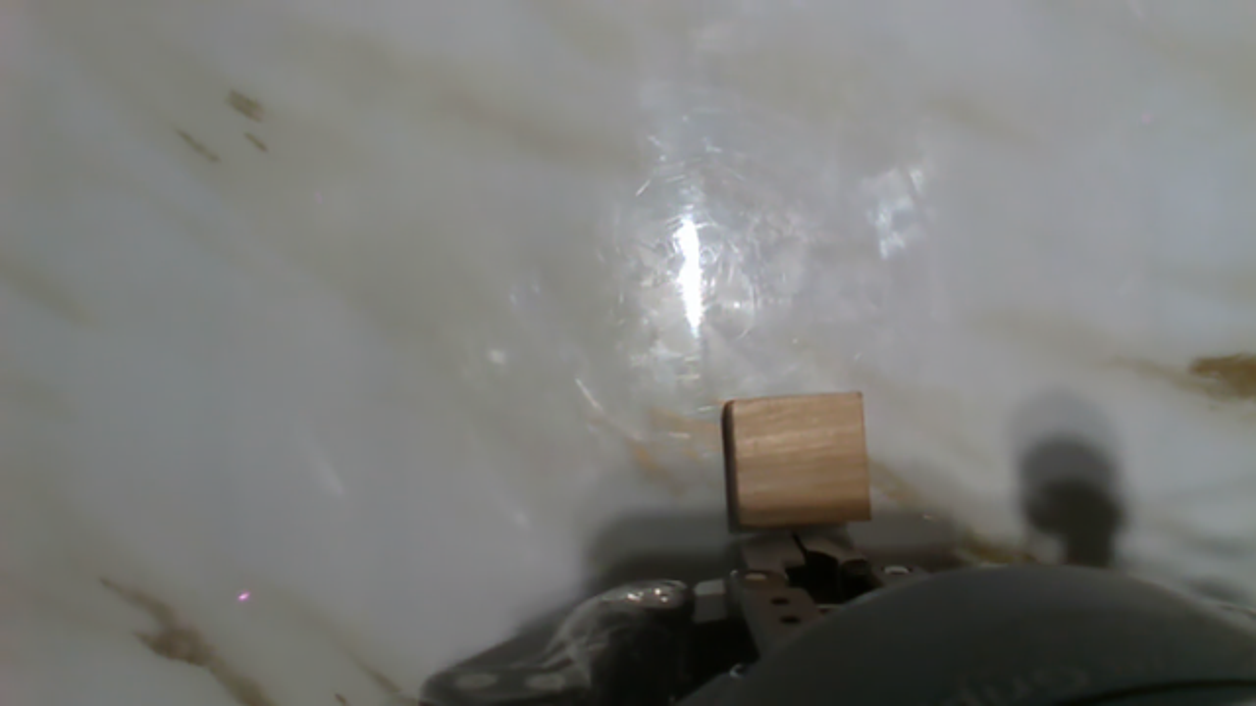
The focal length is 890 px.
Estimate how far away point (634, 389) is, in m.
0.235
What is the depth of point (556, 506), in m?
0.234
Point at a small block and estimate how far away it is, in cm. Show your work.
Location: (795, 448)
Edge pixels: (727, 466), (866, 456)
Size in pixels = √((866 - 727)² + (466 - 456)²) = 139 px
Physical size ≈ 3.2 cm
Distance from the camera = focal length · physical size / size in pixels = 890 · 3.2 / 139 = 20.5 cm
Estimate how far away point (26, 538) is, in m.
0.239
